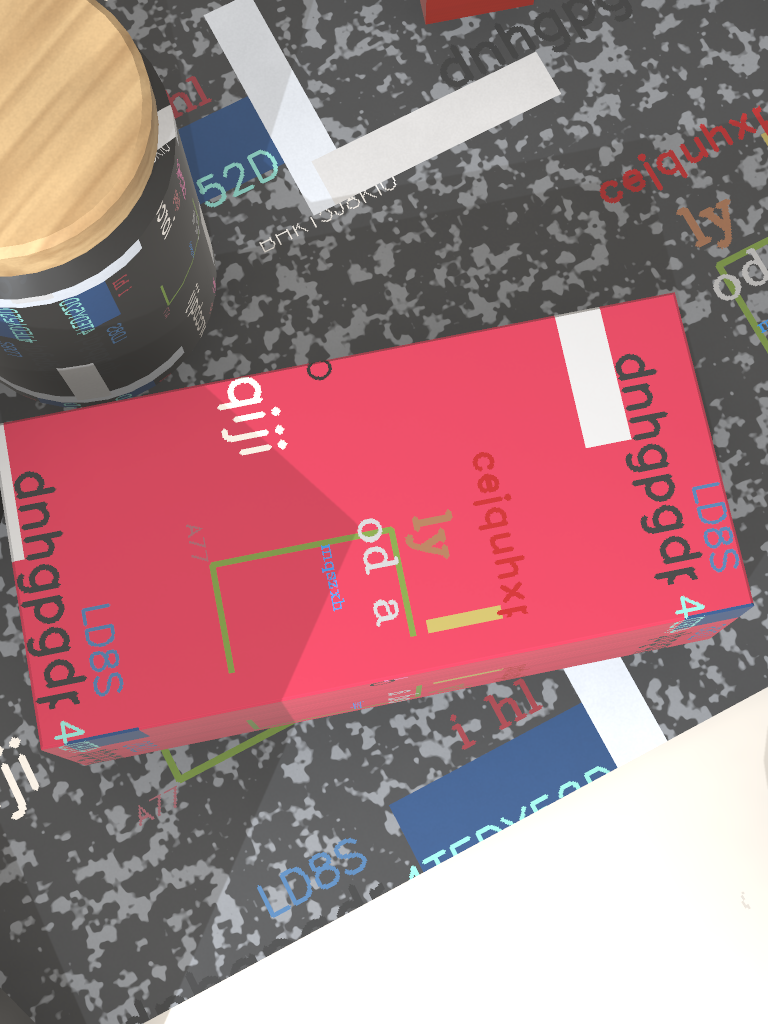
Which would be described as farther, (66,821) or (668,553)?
(66,821)

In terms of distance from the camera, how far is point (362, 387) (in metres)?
0.426

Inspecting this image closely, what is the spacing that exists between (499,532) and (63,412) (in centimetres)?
11.7

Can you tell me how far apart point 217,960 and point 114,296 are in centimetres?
18.6

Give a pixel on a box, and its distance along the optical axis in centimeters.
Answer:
(367, 530), 41.8 centimeters

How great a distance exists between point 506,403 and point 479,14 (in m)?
0.158

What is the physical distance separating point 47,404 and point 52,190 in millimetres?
124

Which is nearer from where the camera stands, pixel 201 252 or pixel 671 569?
pixel 671 569

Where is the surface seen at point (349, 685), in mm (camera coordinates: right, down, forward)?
(-9, 44, 409)

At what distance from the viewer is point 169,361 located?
47.6cm

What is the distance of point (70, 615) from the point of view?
16.27 inches

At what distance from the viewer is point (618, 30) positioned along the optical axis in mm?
515

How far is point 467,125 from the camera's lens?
50.8 cm

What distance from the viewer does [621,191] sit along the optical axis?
503 mm

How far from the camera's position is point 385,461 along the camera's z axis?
421 millimetres

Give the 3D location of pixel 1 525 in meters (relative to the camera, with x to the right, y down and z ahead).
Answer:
(-0.113, 0.004, 0.482)

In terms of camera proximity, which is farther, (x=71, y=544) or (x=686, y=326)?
(x=686, y=326)

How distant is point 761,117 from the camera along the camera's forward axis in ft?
1.667
